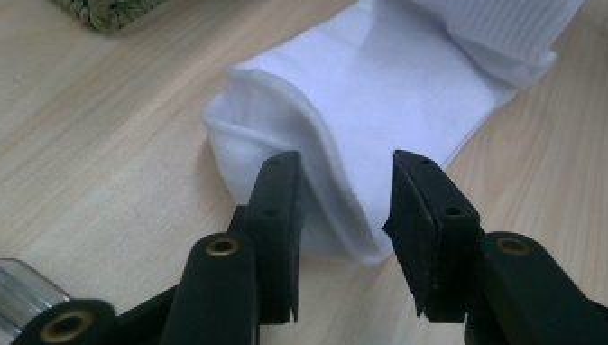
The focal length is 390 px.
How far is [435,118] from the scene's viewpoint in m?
0.157

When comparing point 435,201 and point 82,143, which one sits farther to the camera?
point 82,143

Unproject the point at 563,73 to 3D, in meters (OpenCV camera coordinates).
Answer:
(0.156, -0.060, 0.229)

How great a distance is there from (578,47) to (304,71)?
21.5 centimetres

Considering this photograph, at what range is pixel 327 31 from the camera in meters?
0.158

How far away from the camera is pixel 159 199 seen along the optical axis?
0.122 meters

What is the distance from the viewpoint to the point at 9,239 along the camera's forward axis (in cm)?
10.5

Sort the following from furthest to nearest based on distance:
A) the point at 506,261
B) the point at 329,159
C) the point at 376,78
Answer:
the point at 376,78 > the point at 329,159 > the point at 506,261

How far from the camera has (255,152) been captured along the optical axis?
0.331ft

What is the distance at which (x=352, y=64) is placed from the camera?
0.151m

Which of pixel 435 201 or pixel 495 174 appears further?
pixel 495 174

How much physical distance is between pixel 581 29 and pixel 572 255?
0.588ft

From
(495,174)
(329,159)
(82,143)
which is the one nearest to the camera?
(329,159)

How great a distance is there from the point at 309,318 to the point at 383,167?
53 millimetres

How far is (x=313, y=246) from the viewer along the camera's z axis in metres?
0.113

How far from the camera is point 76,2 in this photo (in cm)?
13.1

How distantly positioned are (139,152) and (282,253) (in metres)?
0.078

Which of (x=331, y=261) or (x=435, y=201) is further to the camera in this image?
(x=331, y=261)

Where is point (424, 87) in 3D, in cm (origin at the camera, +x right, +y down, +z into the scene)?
(5.1, -3.6, 16.2)

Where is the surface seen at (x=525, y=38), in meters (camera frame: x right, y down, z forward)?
(0.098, -0.059, 0.169)

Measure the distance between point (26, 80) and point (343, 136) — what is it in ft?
0.337

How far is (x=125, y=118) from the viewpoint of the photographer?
129 mm
